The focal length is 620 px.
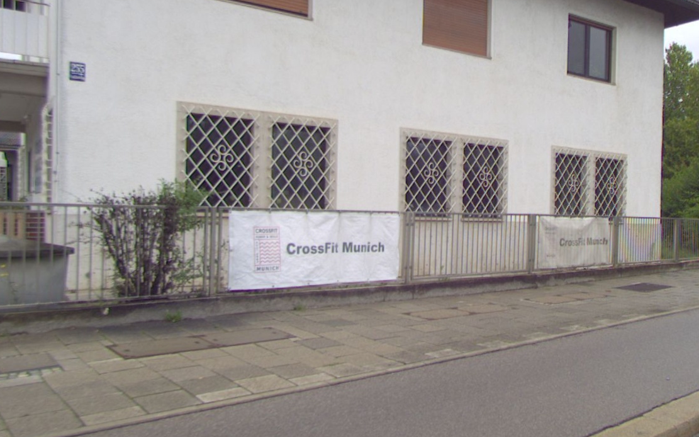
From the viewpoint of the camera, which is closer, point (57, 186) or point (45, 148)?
point (57, 186)

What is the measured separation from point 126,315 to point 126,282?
0.38 metres

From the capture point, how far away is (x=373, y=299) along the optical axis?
8388 millimetres

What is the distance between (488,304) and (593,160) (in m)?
7.57

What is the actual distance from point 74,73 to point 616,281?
953 centimetres

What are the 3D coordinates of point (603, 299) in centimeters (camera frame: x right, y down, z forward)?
(376, 115, 895)

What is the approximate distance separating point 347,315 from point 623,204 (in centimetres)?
1030

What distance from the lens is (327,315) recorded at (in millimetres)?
7347

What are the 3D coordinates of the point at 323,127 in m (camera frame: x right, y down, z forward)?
(-0.44, -1.54, 11.10)

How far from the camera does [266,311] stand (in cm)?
741

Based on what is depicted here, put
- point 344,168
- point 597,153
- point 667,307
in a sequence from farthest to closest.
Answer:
point 597,153
point 344,168
point 667,307

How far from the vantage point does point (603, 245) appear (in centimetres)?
1189

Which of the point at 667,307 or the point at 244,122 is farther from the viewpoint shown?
the point at 244,122

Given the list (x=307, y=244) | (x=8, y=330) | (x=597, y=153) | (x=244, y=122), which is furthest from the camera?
(x=597, y=153)

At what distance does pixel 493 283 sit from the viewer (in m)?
9.81

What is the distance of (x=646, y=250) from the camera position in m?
15.4

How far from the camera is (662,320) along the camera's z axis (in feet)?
24.1

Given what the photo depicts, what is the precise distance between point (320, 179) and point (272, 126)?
1162 millimetres

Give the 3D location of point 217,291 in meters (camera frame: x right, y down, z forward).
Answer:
(-1.48, 0.79, 7.24)

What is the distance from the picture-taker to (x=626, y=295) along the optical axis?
381 inches

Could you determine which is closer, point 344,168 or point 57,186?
point 57,186

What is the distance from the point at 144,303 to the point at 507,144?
342 inches

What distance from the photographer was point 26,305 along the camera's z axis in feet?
20.4
